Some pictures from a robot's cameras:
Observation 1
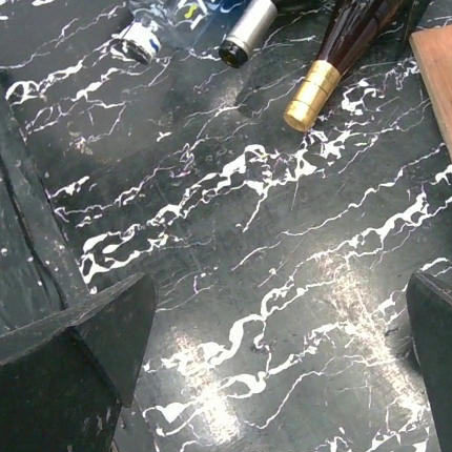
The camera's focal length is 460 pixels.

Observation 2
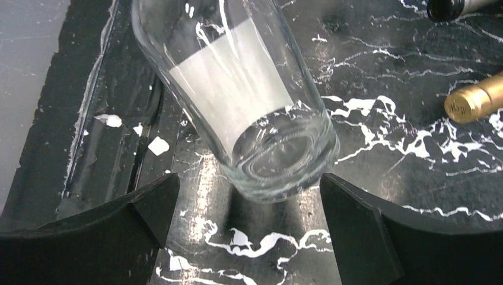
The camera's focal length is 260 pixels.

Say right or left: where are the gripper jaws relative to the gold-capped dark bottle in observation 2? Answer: left
